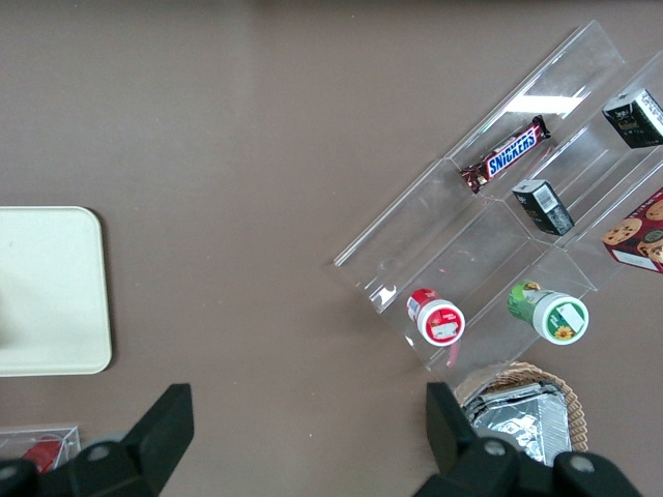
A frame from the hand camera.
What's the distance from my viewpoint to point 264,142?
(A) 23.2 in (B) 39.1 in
A
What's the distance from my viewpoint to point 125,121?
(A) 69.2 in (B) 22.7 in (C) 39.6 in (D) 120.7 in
B
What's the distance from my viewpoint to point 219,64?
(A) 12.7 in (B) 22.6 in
B
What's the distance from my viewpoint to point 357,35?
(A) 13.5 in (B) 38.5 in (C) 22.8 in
C
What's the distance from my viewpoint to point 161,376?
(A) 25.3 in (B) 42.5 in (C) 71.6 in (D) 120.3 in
A
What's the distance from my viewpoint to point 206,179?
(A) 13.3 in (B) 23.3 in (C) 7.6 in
B
